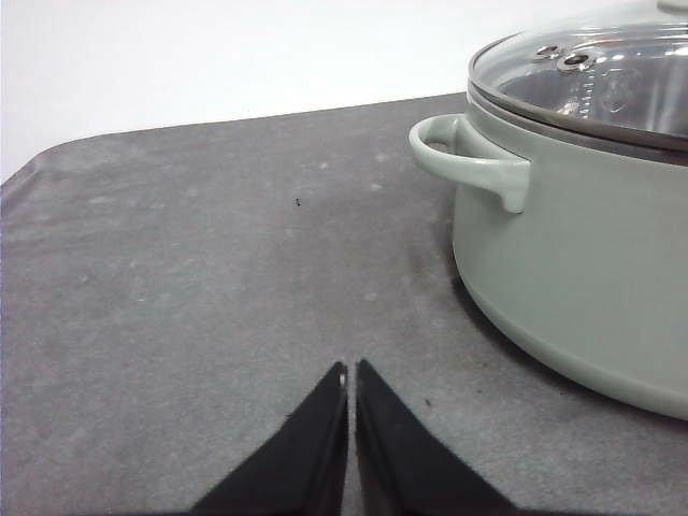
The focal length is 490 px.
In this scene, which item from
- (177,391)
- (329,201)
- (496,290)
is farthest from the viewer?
(329,201)

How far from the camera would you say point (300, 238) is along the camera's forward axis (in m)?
0.42

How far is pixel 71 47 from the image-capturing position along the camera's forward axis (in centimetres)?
64.7

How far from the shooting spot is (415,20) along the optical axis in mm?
665

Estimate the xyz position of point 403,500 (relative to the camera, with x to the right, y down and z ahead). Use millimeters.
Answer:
(7, 35, 71)

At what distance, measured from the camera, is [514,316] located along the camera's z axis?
0.827 feet

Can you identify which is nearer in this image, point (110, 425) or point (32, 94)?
point (110, 425)

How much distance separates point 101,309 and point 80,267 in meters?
0.07

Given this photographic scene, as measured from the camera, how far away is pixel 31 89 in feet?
2.20

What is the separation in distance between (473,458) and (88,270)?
1.097ft

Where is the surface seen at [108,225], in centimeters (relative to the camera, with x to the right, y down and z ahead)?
(-23.9, -3.1, 47.0)

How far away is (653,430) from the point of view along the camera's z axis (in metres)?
0.24

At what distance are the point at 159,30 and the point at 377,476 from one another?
70.5cm

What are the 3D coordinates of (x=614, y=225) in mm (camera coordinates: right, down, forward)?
(99, -12, 190)

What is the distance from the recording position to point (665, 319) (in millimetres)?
194

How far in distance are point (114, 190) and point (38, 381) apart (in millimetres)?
288

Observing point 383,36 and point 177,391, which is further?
point 383,36

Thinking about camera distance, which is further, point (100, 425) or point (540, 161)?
point (100, 425)

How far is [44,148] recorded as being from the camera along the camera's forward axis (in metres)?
0.72

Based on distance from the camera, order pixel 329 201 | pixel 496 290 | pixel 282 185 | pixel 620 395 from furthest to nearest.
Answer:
pixel 282 185
pixel 329 201
pixel 496 290
pixel 620 395

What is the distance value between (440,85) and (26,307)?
58.5 centimetres

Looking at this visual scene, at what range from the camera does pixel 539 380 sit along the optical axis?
267mm

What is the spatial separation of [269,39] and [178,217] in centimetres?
32.6
